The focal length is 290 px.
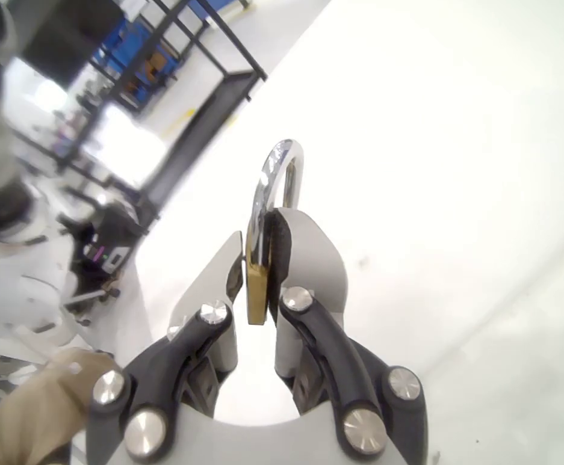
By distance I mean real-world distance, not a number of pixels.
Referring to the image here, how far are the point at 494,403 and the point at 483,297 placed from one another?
2.00 inches

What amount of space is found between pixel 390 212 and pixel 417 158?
0.05m

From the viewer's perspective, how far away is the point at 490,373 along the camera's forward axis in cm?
13.7

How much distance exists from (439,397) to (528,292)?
0.07 metres

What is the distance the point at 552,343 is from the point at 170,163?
1.40 metres

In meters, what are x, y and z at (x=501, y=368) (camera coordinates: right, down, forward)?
(0.104, 0.064, 0.136)

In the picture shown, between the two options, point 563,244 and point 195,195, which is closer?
point 563,244

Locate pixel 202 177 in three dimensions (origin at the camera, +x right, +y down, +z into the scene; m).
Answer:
(-0.128, -0.087, 0.457)

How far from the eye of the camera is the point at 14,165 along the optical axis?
0.20 meters

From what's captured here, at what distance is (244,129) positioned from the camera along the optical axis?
1.467ft

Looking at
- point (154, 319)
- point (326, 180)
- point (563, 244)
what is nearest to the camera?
point (563, 244)

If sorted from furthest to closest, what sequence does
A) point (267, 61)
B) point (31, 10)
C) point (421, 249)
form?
point (267, 61) > point (31, 10) > point (421, 249)

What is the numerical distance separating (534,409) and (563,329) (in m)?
0.04

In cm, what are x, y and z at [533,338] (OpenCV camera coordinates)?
(11.7, 4.9, 13.4)

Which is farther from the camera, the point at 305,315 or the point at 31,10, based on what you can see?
the point at 31,10

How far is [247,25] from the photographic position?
10.853 ft

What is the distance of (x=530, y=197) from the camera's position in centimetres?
16.3

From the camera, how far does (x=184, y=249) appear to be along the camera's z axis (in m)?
0.38

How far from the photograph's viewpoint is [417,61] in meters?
0.28

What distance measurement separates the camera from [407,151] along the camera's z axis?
0.23m

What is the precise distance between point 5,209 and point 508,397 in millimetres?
335

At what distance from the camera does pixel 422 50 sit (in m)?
0.28
